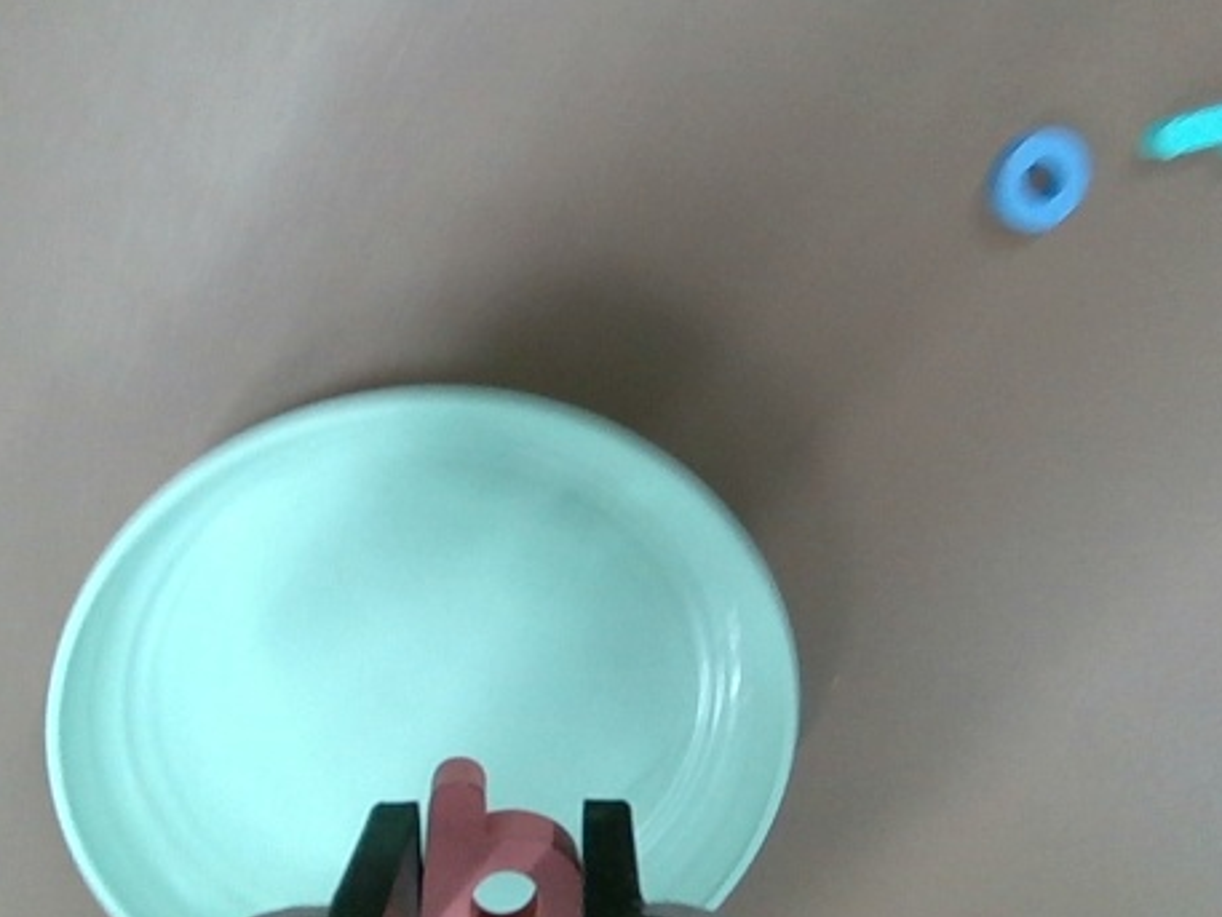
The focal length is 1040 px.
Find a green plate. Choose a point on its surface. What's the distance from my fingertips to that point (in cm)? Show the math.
Where the fingertips would meet: pixel (496, 860), depth ≈ 16.4 cm
Green plate: pixel (389, 584), depth ≈ 28.3 cm
Forward = object depth - fingertip depth = 28.3 - 16.4 = 11.9 cm
Right of the fingertips ≈ -3.7 cm
Down from the fingertips ≈ -3.1 cm
Distance = √(forward² + right² + down²) = √(11.9² + (-3.7)² + (-3.1)²) = 12.8 cm
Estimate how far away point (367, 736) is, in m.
0.296
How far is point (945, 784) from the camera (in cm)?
33.4
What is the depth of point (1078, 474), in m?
0.308
